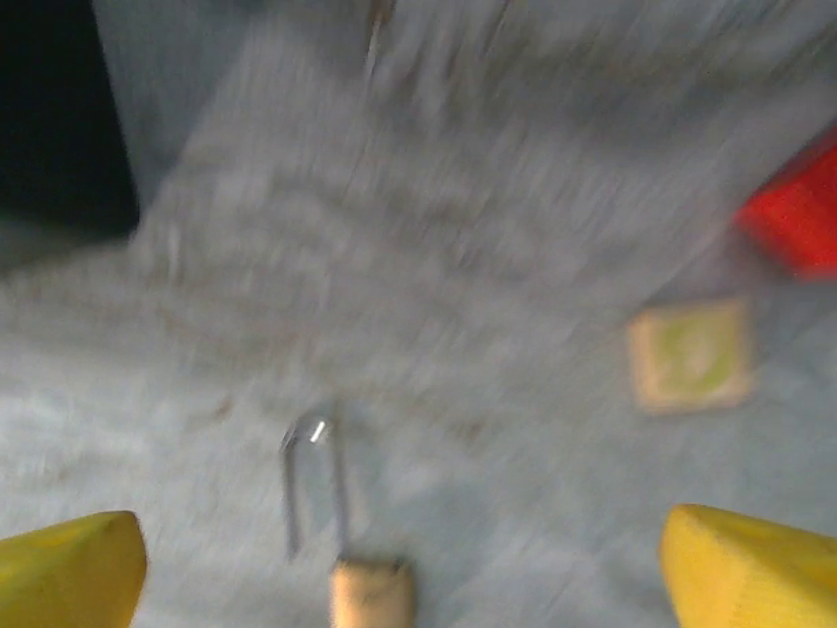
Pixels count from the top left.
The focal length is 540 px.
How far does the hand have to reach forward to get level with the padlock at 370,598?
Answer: 6.7 centimeters
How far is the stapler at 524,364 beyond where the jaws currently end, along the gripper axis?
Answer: not in this picture
